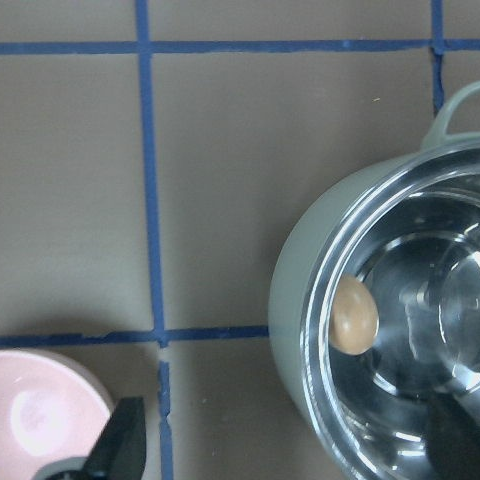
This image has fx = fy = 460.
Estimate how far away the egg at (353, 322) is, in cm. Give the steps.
Real size ≈ 5.1 cm
Edge pixels: (348, 353), (361, 282)
Apparent size = √((361 − 348)² + (353 − 282)²) = 72 px
Depth = focal length × real size ÷ apparent size = 460 × 5.1 ÷ 72 = 32.6 cm
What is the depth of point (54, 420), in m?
0.386
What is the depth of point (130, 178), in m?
0.398
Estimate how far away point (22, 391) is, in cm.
37.8
